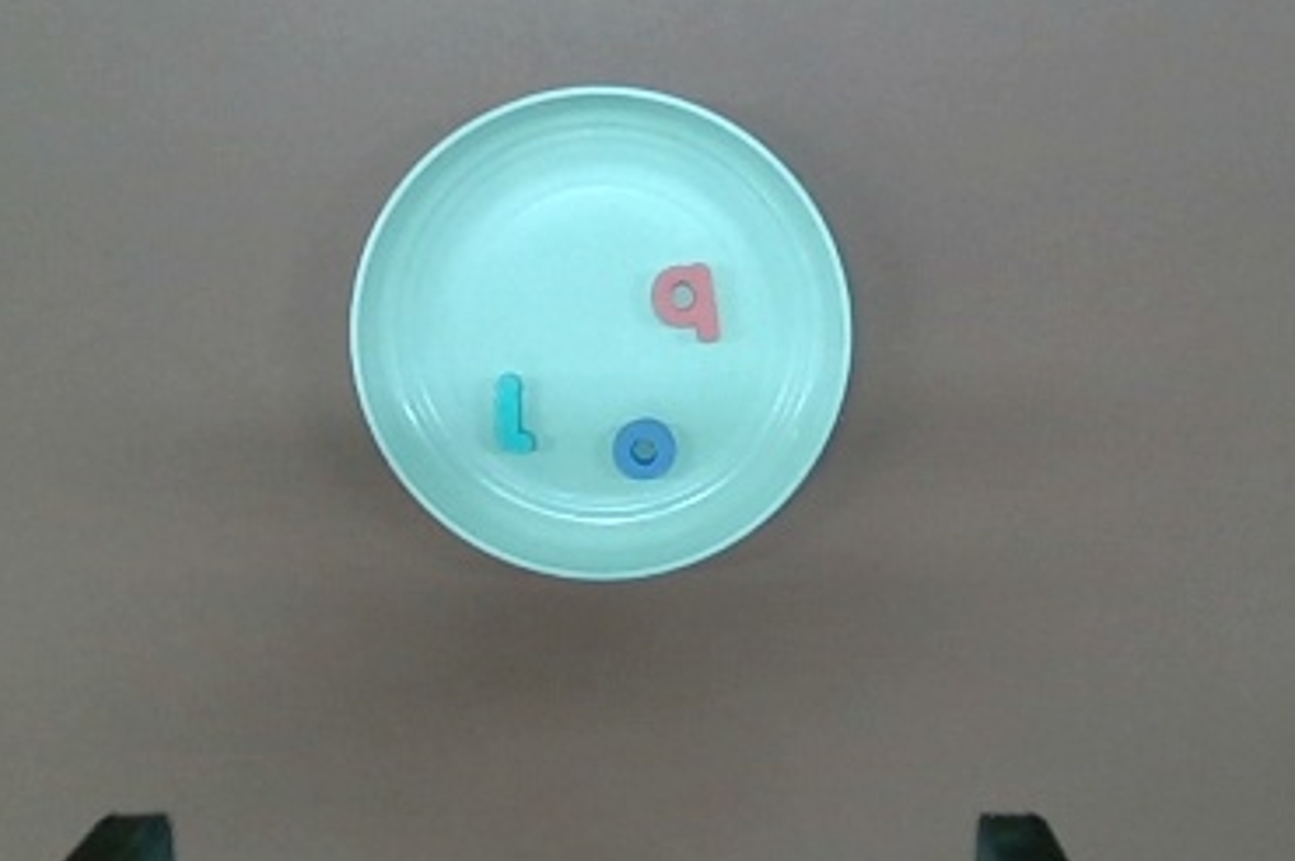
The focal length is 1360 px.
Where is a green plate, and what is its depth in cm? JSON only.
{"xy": [603, 288], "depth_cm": 55.5}
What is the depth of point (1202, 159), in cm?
55.6
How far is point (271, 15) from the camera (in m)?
0.539
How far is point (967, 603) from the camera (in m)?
0.584
